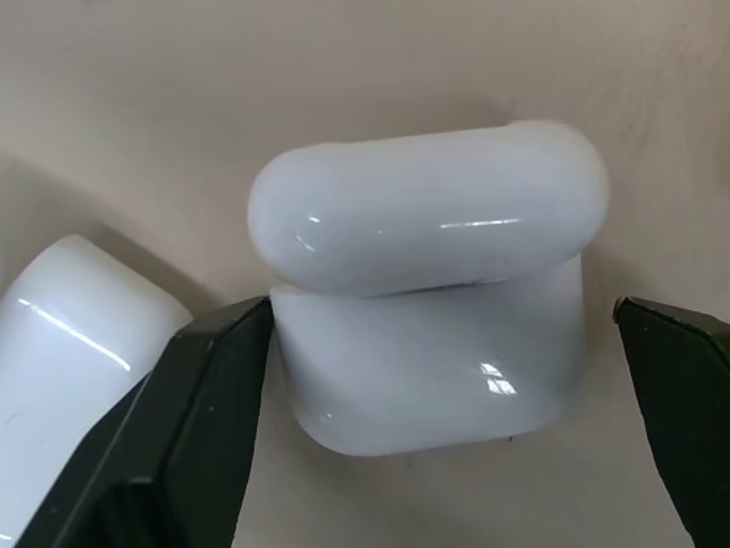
1. If I'm looking through this camera, how far away is the white case at (425, 322) (inches)?
3.4 inches
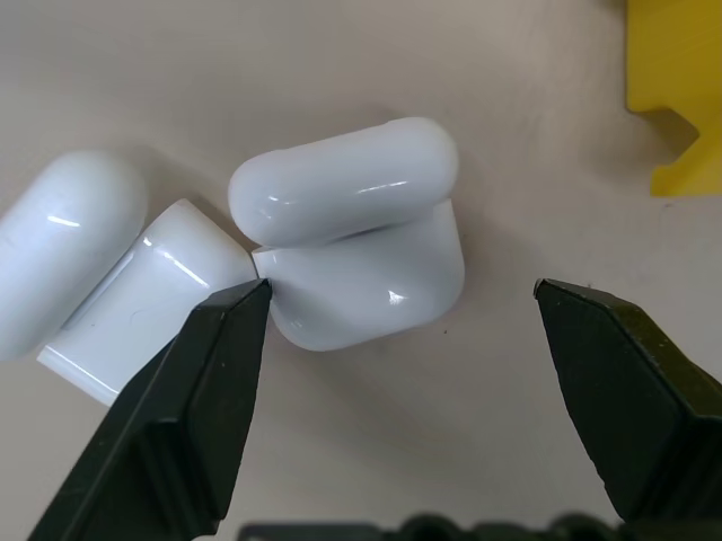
2. If I'm looking through this camera, how far away is the spot at pixel (129, 345) (inches)?
3.8 inches
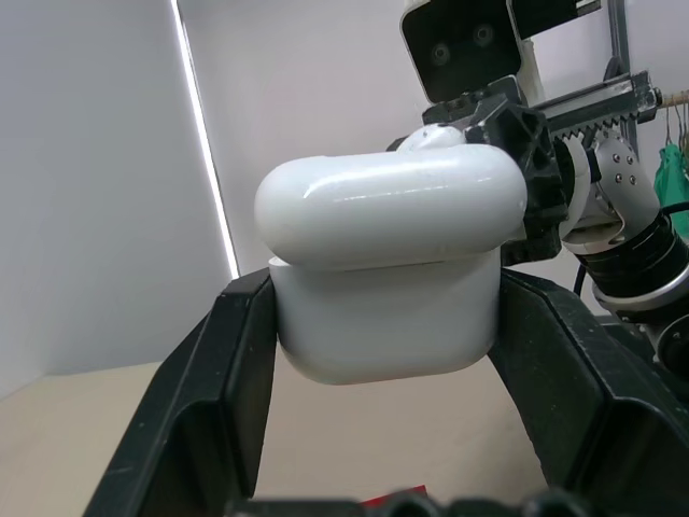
3. If I'm looking through this camera, how far away is the spot at pixel (656, 285) (inches)?
10.2 inches
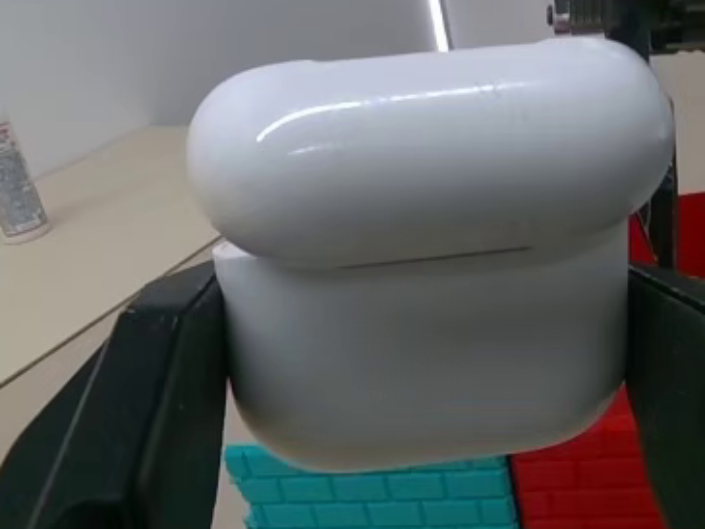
4. If I'm looking through this camera, how far away is the case at (427, 267) (inches)?
3.3 inches
